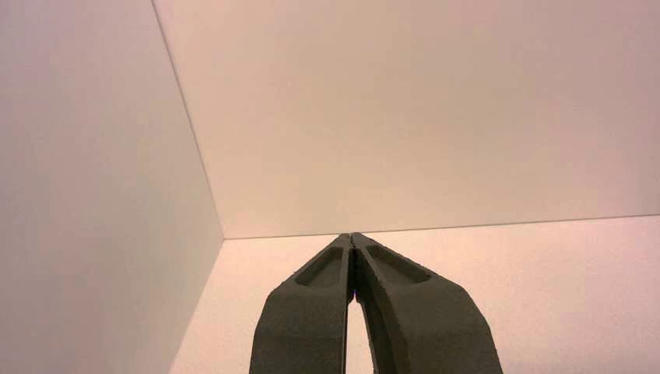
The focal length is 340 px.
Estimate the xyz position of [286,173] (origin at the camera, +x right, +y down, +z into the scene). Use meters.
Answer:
(-0.074, -0.026, 0.591)

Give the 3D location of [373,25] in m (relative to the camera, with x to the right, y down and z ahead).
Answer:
(0.060, -0.222, 0.458)

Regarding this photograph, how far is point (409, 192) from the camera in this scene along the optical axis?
599 millimetres

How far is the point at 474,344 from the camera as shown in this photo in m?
0.069

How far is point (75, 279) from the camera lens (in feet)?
1.100

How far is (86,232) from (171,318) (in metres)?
0.190

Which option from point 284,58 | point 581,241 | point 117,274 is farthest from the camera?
point 581,241

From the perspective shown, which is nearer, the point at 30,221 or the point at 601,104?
the point at 30,221

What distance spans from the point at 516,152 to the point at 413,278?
1.789 feet

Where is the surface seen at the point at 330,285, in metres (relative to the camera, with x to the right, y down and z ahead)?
(0.000, 0.026, 0.089)

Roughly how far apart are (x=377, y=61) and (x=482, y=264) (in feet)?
1.193

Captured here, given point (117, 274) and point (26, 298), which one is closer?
point (26, 298)

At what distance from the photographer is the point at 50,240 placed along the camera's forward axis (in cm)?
31.1

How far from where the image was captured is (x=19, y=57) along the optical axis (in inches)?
11.49

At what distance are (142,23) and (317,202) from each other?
0.379 m

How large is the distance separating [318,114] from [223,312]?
0.345m

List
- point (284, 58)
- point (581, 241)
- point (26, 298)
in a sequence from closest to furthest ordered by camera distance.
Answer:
1. point (26, 298)
2. point (284, 58)
3. point (581, 241)

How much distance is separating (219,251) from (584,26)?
67.5 cm

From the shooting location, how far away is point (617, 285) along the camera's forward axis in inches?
19.39

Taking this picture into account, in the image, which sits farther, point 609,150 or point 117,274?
point 609,150

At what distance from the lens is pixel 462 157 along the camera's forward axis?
560mm

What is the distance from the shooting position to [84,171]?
352 millimetres

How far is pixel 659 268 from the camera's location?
0.511 metres
